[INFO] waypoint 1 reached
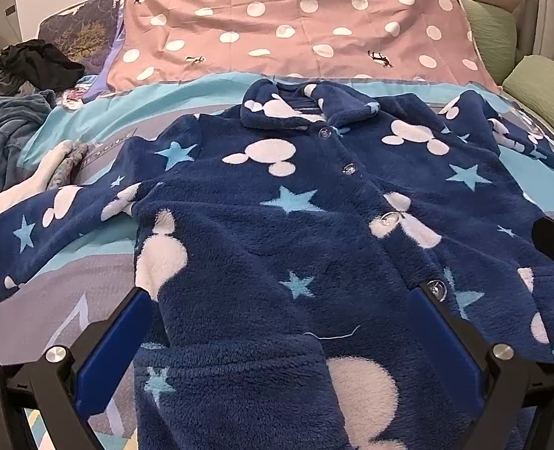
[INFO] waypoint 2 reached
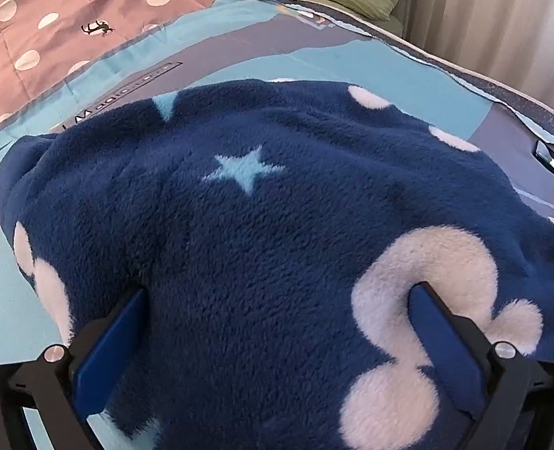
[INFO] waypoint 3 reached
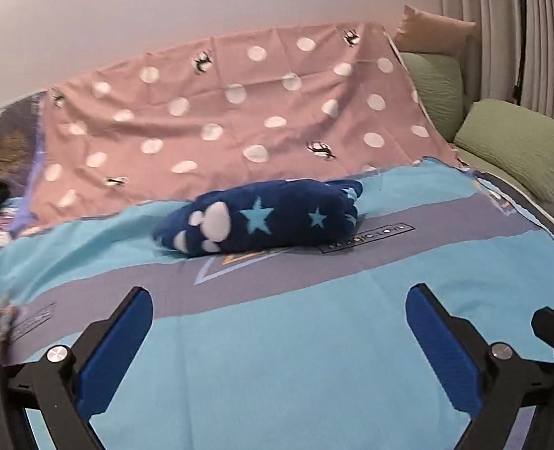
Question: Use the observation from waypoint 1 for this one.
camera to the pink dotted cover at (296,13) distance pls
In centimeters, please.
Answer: 93.1

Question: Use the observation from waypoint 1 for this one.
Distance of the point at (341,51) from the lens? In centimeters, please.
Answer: 84.3

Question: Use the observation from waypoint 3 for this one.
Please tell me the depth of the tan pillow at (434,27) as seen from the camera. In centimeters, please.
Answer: 97.2

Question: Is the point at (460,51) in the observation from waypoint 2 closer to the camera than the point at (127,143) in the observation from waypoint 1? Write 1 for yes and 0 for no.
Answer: 0

